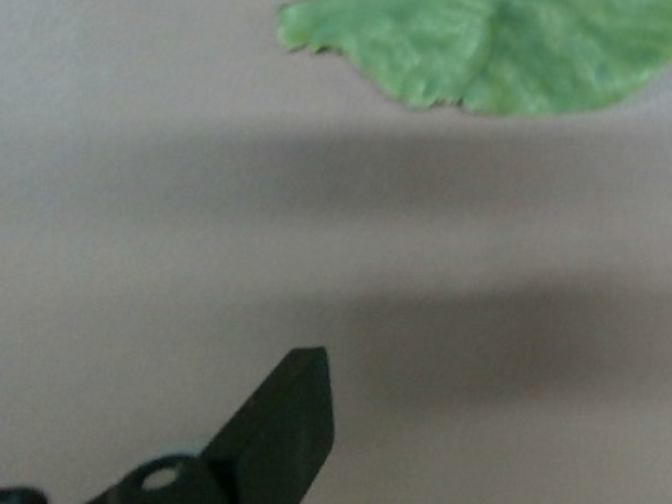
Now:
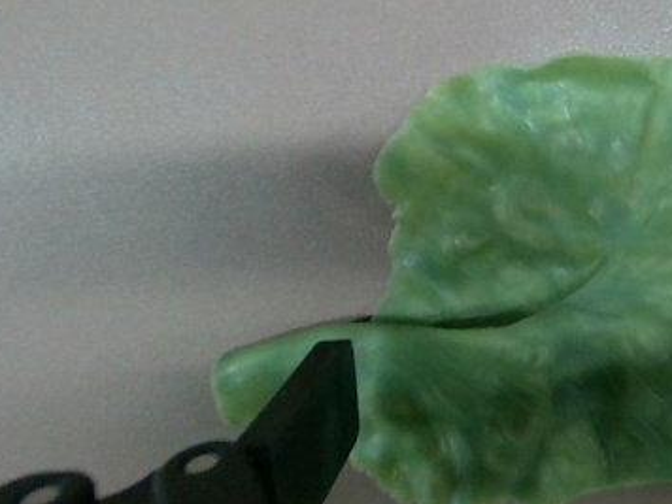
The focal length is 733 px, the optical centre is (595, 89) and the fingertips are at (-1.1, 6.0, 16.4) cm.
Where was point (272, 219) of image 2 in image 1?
out of view
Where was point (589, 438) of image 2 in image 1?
[515, 72]
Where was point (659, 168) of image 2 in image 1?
out of view
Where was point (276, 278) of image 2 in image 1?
out of view
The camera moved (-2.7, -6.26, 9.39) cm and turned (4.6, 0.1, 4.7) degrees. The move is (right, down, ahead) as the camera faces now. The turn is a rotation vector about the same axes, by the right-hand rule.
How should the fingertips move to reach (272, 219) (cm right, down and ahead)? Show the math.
Match in image 1: out of view, so can't triangulate
Depth by eye ≈ 17.5 cm
Right of the camera = (x - centre x) × depth / focal length = (272 - 595) × 17.5 / 733 = -7.7 cm
Down from the camera = (y - centre y) × depth / focal length = (219 - 89) × 17.5 / 733 = 3.1 cm
From the fingertips = (right, down, depth) - fingertips = (-7.7, 3.1, 17.5) - (-1.1, 6.0, 16.4) = (-6.6, -2.9, 1.1) cm
Would the fingertips close on that exact spot? no
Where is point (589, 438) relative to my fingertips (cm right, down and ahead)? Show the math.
Match in image 1: (515, 72)
Lens distortion: small
With the camera's turn undone = (515, 72) rotated by (-4.6, -0.1, -4.7) degrees = (515, 138)
Parallax in y = 138 - 438 = -300 px
Pixels from centre = 138 - 89 = 49 px
Depth = (focal length × move down - pixels from centre × move ahead) / parallax = (733 × (-6.26) - 49 × 9.39) / (-300) = (-4588.58 - 460.11) / (-300) = -5048.69 / (-300) = 16.8 cm
Right of the camera = (x - centre x) × depth / focal length = (589 - 595) × 16.8 / 733 = -0.1 cm
Down from the camera = (y - centre y) × depth / focal length = (438 - 89) × 16.8 / 733 = 8.0 cm
From the fingertips = (right, down, depth) - fingertips = (-0.1, 8.0, 16.8) - (-1.1, 6.0, 16.4) = (1.0, 2.0, 0.4) cm
Would the fingertips close on that exact spot? no
